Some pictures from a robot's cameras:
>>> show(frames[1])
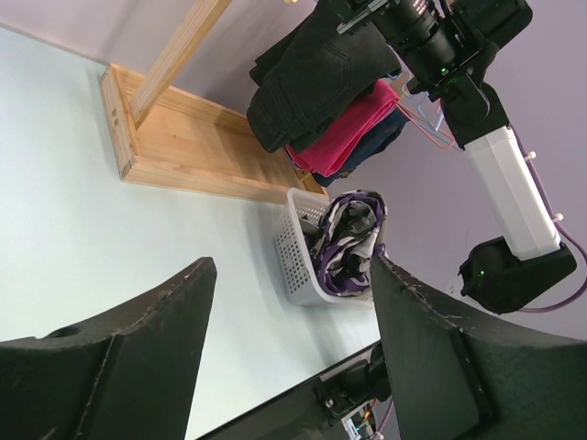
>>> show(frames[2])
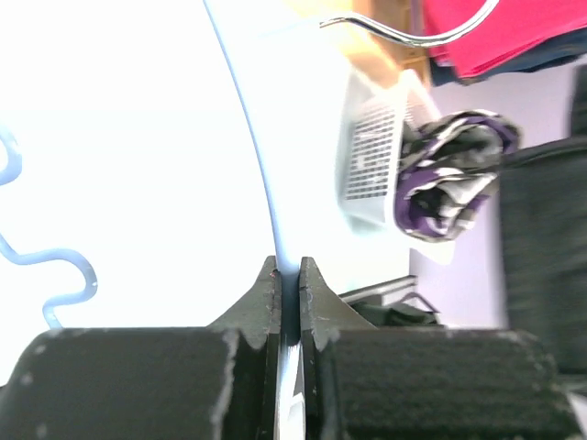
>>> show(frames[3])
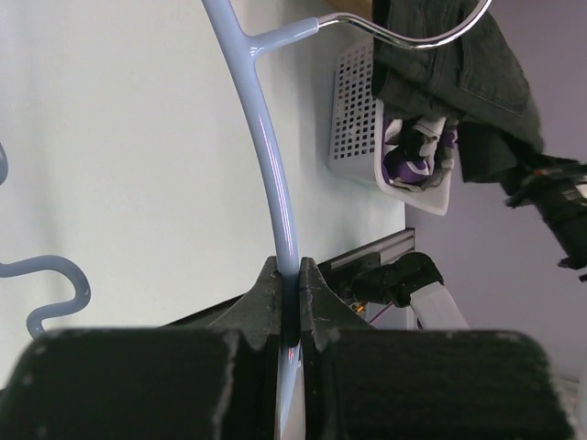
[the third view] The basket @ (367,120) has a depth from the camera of 49.4 cm.
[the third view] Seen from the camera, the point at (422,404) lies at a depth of 3.0 cm.
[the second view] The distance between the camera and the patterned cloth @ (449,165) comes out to 53.0 cm.
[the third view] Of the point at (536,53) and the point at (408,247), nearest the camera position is the point at (536,53).
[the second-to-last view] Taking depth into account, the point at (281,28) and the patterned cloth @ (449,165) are 30.7 cm apart.
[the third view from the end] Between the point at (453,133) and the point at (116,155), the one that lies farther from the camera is the point at (116,155).
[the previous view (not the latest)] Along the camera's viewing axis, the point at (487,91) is 79.8 cm out.
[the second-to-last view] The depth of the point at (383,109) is 56.7 cm.
